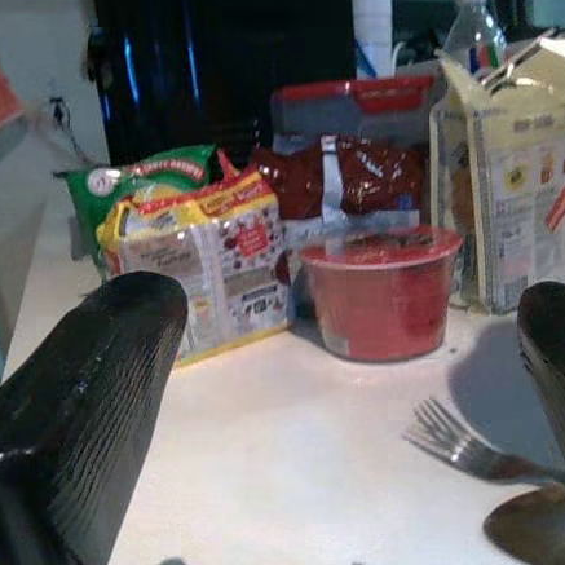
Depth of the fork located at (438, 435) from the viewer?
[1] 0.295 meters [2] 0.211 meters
[1] 0.295 meters
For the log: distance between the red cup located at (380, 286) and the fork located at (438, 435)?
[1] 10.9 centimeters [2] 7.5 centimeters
[1] 10.9 centimeters
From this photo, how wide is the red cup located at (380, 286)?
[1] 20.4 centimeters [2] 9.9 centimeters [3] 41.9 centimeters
[2] 9.9 centimeters
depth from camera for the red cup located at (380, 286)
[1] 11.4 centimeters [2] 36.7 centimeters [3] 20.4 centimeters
[2] 36.7 centimeters
